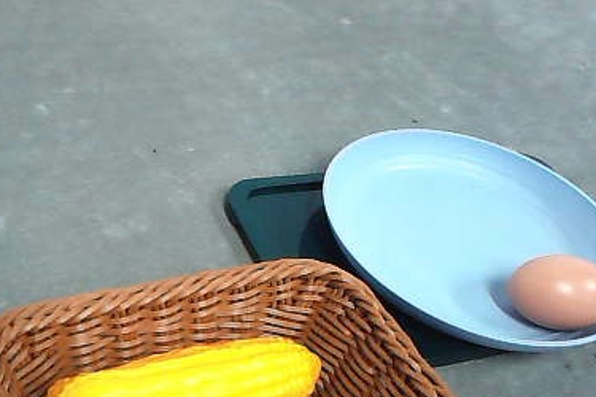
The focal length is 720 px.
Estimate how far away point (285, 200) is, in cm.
49.7
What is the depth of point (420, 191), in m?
0.522
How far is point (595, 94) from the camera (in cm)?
68.7
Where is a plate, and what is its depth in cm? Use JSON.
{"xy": [437, 211], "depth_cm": 50.9}
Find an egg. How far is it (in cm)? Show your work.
Pixel: (560, 291)
Endpoints: (562, 254), (562, 329)
Span in the image = 329 - 254 = 75 px
Real span ≈ 4.5 cm
Depth = focal length * real span / span in the image = 720 * 4.5 / 75 = 43.2 cm
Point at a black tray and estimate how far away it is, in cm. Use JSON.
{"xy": [278, 215], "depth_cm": 48.5}
